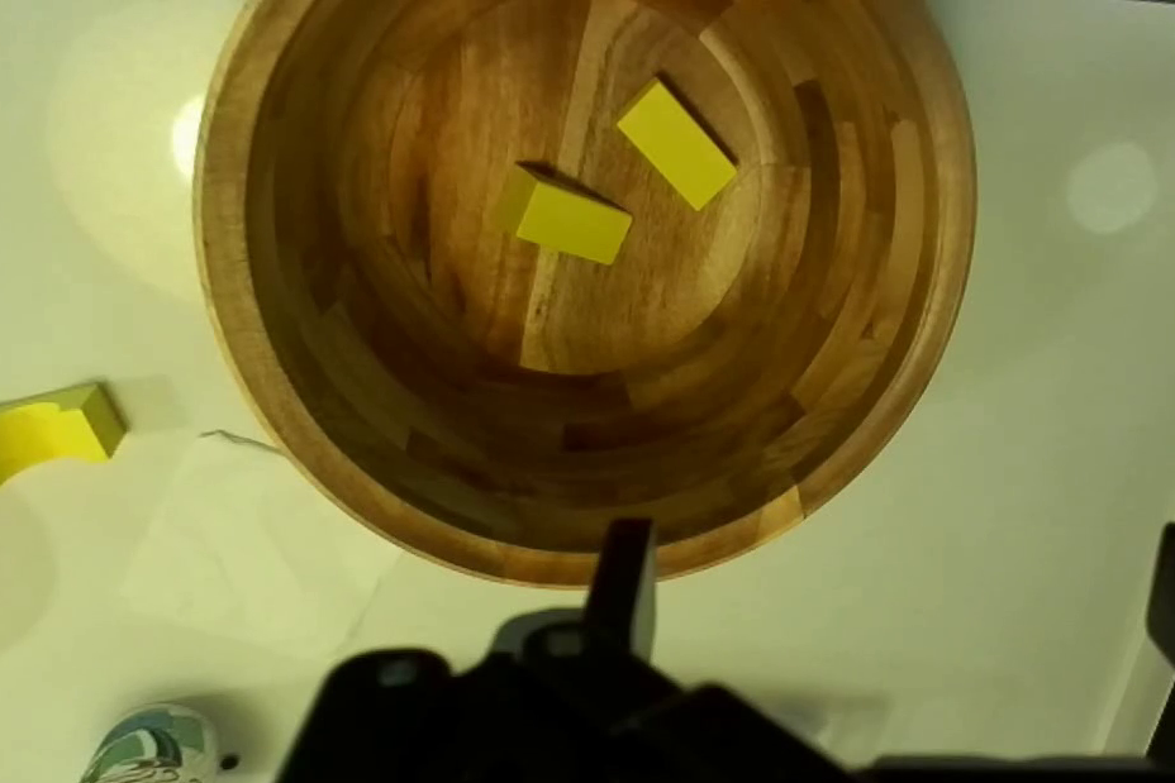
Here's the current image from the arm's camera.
* **the yellow block real width:** 30 mm
* **true length of the yellow block:** 64 mm
